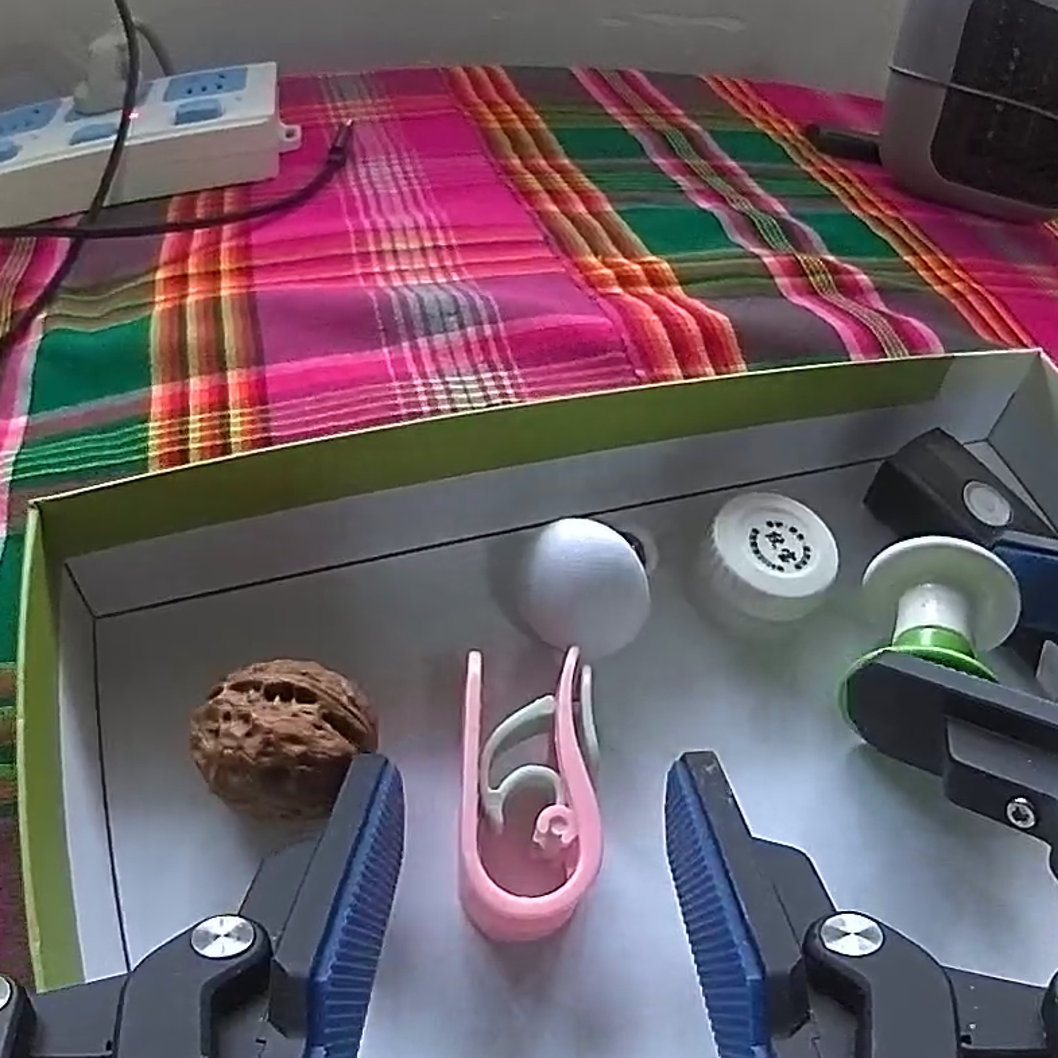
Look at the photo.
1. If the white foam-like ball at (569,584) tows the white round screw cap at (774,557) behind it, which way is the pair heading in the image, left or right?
left
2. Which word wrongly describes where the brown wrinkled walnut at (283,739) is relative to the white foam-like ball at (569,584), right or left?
right
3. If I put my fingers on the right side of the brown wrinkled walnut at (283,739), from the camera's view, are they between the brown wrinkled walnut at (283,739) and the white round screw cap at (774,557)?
yes
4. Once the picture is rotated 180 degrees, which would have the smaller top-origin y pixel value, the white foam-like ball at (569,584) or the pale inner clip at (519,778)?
the pale inner clip
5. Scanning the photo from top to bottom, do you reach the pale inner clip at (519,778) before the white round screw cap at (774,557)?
no
